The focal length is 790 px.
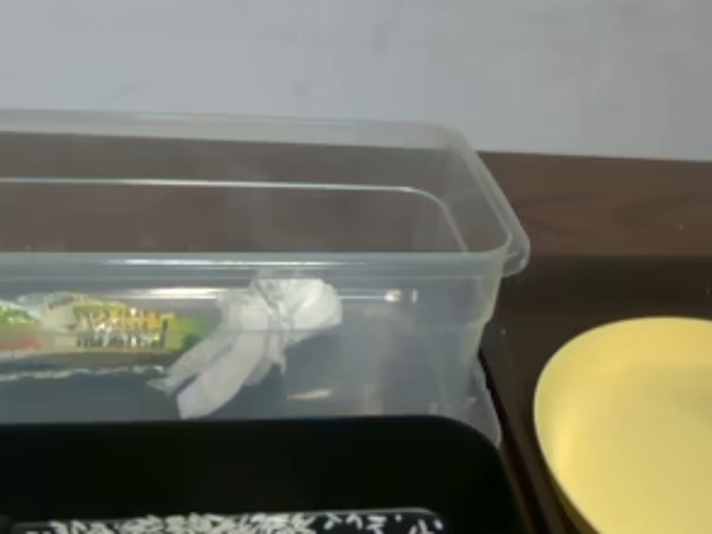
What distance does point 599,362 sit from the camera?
1.217ft

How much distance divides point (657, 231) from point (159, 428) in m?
0.38

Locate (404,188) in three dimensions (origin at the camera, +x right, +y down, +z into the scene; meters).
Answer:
(0.024, -0.038, 0.384)

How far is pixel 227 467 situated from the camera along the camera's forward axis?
286 mm

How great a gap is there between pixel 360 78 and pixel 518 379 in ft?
0.96

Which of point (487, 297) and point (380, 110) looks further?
point (380, 110)

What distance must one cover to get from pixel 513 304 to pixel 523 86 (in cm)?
23.1

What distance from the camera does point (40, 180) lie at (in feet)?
1.21

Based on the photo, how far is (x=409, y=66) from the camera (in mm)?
580

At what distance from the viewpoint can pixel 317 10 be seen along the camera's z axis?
55.5cm

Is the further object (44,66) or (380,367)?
(44,66)

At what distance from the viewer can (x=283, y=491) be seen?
0.29m

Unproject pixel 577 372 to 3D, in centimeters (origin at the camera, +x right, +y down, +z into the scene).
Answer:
(10.2, 4.9, 36.2)

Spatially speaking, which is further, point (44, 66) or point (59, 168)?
point (44, 66)

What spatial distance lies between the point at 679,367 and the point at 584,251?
0.413 ft

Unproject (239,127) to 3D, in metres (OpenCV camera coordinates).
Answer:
(-0.055, -0.066, 0.375)

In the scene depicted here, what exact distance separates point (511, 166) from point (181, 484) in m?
0.39

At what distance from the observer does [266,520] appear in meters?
0.29

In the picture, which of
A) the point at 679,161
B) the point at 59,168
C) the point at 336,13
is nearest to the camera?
the point at 59,168

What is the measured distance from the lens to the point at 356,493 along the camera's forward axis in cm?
29.6

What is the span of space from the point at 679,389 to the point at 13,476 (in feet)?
0.95

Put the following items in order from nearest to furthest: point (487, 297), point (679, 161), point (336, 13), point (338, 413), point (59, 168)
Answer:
point (487, 297) → point (338, 413) → point (59, 168) → point (336, 13) → point (679, 161)

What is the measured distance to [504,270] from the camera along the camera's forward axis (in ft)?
0.92
